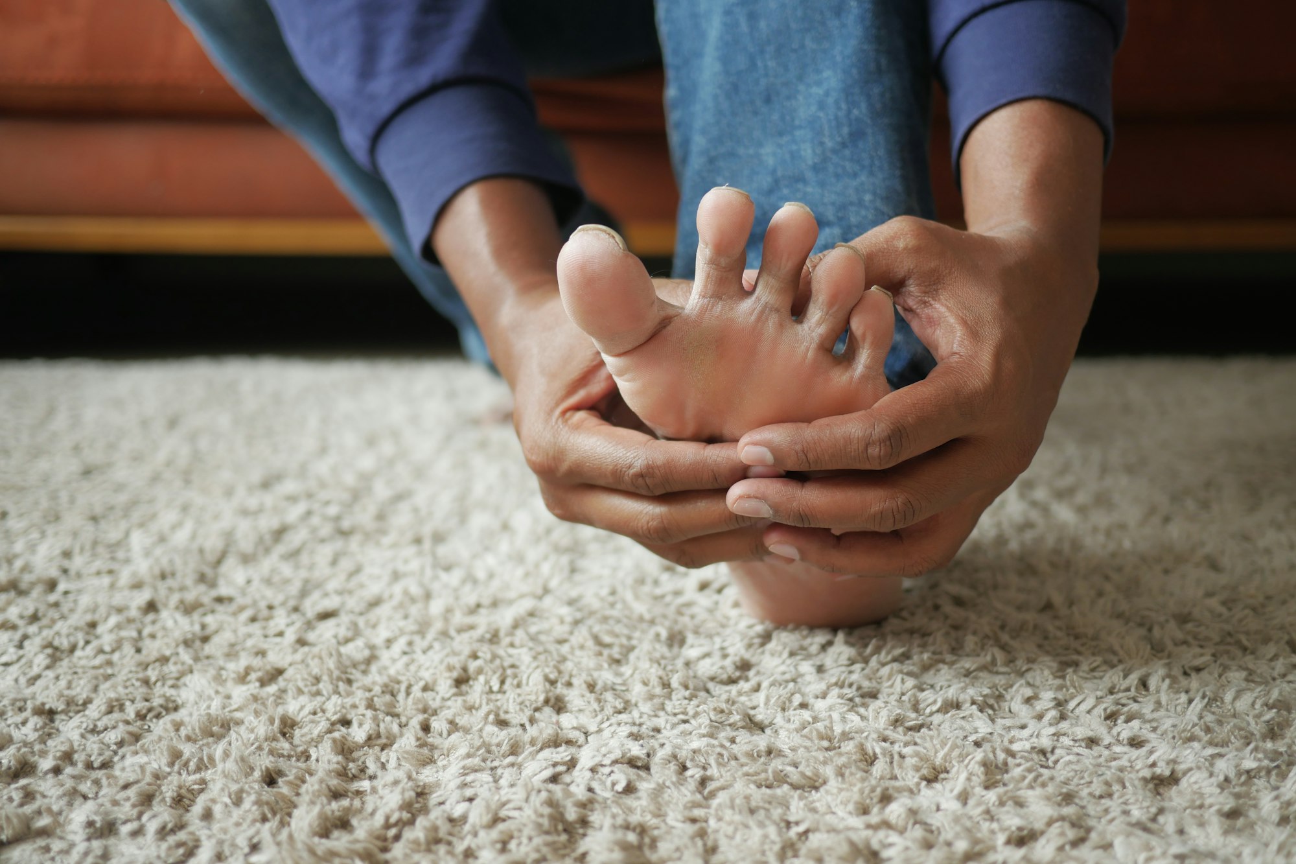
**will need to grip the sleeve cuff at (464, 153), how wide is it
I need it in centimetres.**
The physical width of the sleeve cuff at (464, 153) comes out to 9.0 centimetres.

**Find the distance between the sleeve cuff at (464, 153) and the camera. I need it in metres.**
Relative to the camera, the sleeve cuff at (464, 153) sits at a depth of 0.566 metres.

